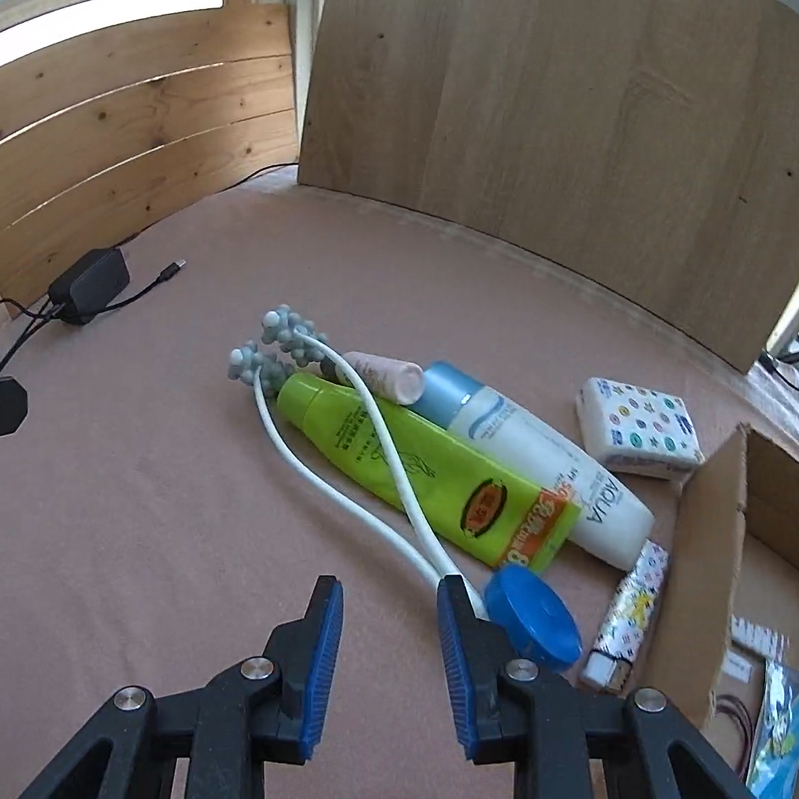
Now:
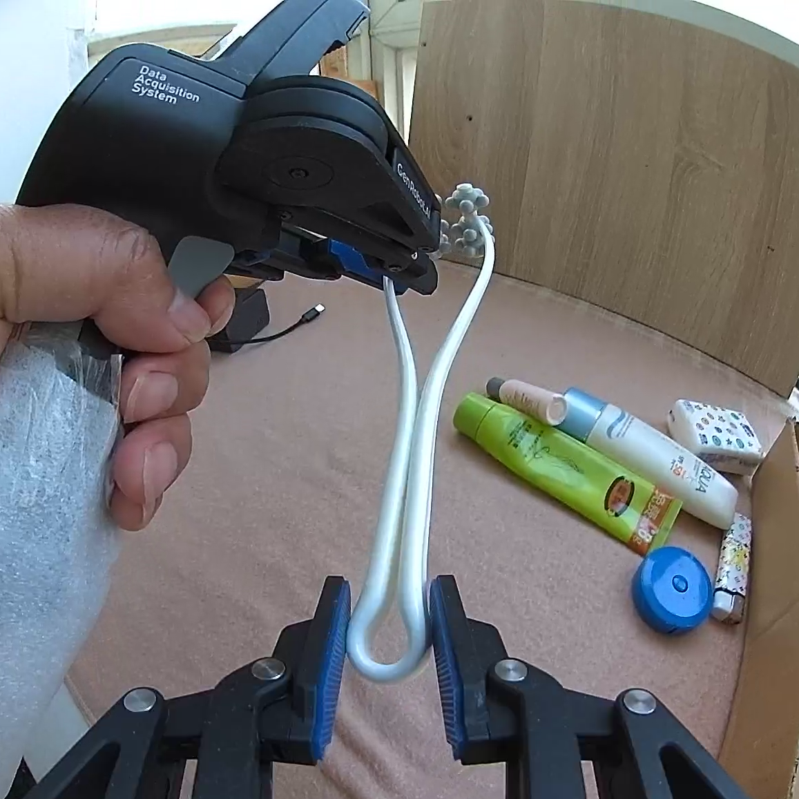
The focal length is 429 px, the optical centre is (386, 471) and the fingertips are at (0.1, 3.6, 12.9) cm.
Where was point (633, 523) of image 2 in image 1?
[500, 547]
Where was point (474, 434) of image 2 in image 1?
[299, 423]
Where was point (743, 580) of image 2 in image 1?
[636, 639]
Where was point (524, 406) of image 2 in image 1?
[367, 378]
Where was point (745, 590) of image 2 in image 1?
[637, 650]
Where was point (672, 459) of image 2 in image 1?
[560, 473]
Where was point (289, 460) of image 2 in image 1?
[105, 464]
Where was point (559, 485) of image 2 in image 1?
[399, 494]
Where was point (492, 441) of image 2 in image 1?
[319, 434]
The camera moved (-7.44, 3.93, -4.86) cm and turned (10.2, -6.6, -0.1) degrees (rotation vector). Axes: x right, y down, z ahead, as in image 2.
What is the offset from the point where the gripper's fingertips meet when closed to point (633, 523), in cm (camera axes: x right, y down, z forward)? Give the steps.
Match in image 1: (500, 547)
Lens distortion: large, but it mostly cancels out here
With the camera's turn undone = (500, 547) rotated by (-10.2, 6.6, 0.1) degrees = (562, 634)
Disparity in y = 634 - 523 = 111 px
Pixels from centre = 634 - 471 = 163 px
Depth = (focal length * move down - pixels from centre * move ahead) / disparity = (429 * 3.93 - 163 * (-4.86)) / 111 = (1685.97 - (-792.18)) / 111 = 2478.15 / 111 = 22.3 cm
Right of the camera ~ 14.7 cm
Down from the camera ~ 3.1 cm
From the fingertips = (right, down, depth) - fingertips = (14.7, 3.1, 22.3) - (0.1, 3.6, 12.9) = (14.6, -0.5, 9.4) cm
Is that point where the fingertips would close? no
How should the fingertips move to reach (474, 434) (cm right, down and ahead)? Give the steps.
Match in image 1: (299, 423)
Lens distortion: small
With the camera's turn undone = (299, 423) rotated by (-10.2, 6.6, 0.1) degrees = (350, 500)
Disparity in x = 350 - 474 = -124 px
Pixels from centre = 350 - 386 = -36 px
Depth = (focal length * move right - pixels from centre * move ahead) / disparity = (429 * (-7.44) - (-36) * (-4.86)) / (-124) = (-3191.76 - 174.96) / (-124) = -3366.72 / (-124) = 27.2 cm
Right of the camera = (x - centre x) * depth / focal length = (474 - 386) * 27.2 / 429 = 5.6 cm
Down from the camera = (y - centre y) * depth / focal length = (434 - 471) * 27.2 / 429 = -2.3 cm
From the fingertips = (right, down, depth) - fingertips = (5.6, -2.3, 27.2) - (0.1, 3.6, 12.9) = (5.5, -5.9, 14.3) cm
Is that point where the fingertips would close? no
